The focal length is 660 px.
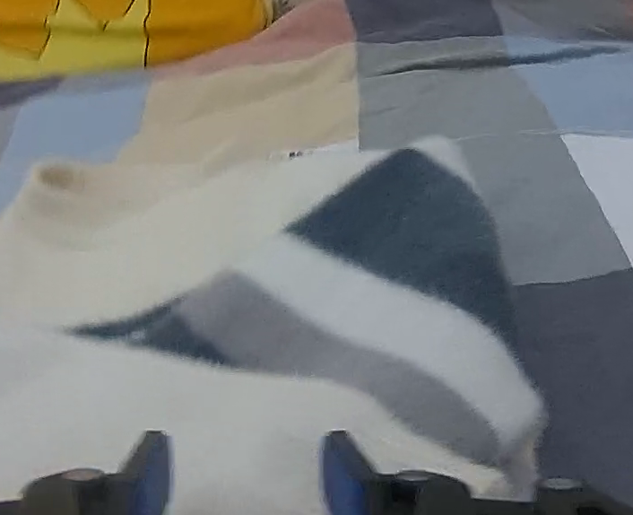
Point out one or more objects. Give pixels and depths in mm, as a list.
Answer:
- sweater (143, 397): 257 mm

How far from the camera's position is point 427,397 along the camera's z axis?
23.2 cm

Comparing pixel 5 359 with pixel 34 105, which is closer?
pixel 5 359

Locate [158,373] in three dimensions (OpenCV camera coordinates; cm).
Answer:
(-6.6, 4.8, 26.8)

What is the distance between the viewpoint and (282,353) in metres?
0.271

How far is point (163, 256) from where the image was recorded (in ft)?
1.486

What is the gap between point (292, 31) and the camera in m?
0.829

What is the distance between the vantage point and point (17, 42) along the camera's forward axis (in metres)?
0.982

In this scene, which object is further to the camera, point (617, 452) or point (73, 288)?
point (73, 288)

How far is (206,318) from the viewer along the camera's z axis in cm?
30.4

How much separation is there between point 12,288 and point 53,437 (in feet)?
0.745

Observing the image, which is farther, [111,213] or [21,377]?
[111,213]

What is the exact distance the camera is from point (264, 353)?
0.275m

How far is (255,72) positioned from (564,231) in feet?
1.512

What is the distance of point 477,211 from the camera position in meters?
0.311

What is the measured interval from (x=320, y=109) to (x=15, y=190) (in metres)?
0.329

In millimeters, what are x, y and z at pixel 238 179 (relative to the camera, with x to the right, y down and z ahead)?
(-59, -60, 510)

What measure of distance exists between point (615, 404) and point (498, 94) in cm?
39.9
